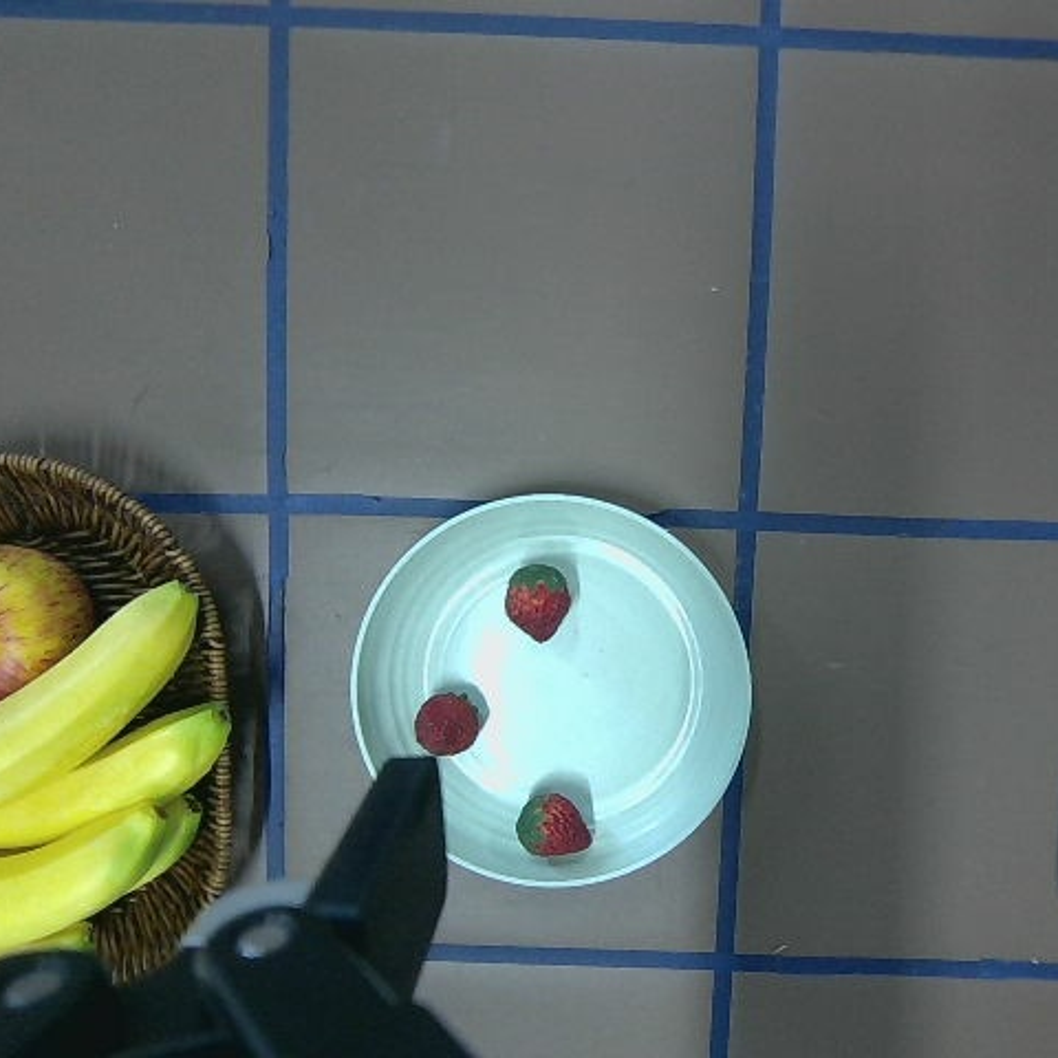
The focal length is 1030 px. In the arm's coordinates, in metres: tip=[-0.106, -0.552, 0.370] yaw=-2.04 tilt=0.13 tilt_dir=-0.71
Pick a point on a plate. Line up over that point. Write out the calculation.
Plate: pixel (618, 715)
Where the gripper would land: (695, 543)
Error right in the image ≈ -0.041 m
Error up in the image ≈ -0.087 m
Image right, in the arm's axes = (cos(yaw), sin(yaw)) = (cos(-2.04), sin(-2.04)) = (-0.452, -0.892)
Image up, in the arm's axes = (-sin(yaw), cos(yaw)) = (0.892, -0.452)
Move = error right × image right + error up × image up = -0.041 × (-0.452, -0.892) + (-0.087) × (0.892, -0.452) = (-0.059, 0.076) m
Goal = tip + move = (-0.106, -0.552) + (-0.059, 0.076) = (-0.165, -0.476) m
Length of the move = √((-0.059)² + 0.076²) = 0.096 m
Lined up to begin with (within 0.02 m)? 0.096 ≥ 0.02, so no
